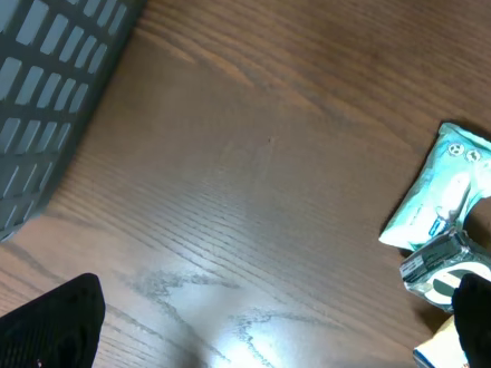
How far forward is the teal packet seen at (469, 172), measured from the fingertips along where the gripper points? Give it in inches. 8.1 inches
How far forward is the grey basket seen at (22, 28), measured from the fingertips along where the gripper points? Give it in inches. 5.3 inches
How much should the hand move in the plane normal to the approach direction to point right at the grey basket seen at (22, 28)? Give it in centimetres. Left: 13.4 centimetres / up: 5.5 centimetres
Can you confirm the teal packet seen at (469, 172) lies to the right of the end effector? Yes
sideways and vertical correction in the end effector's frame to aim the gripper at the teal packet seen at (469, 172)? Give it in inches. Right: 6.6 inches / down: 2.7 inches
